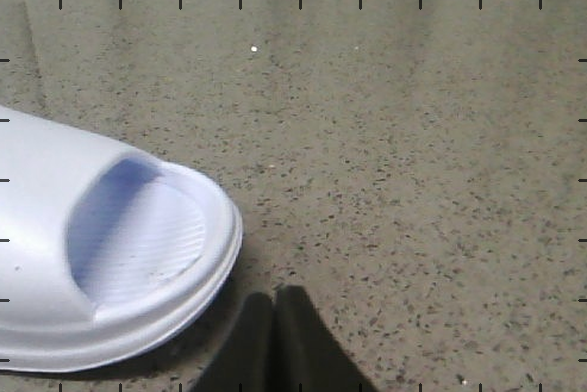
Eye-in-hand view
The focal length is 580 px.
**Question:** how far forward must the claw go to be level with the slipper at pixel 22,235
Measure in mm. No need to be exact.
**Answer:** Around 49 mm.

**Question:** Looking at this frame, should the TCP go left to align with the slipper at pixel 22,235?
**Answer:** Yes.

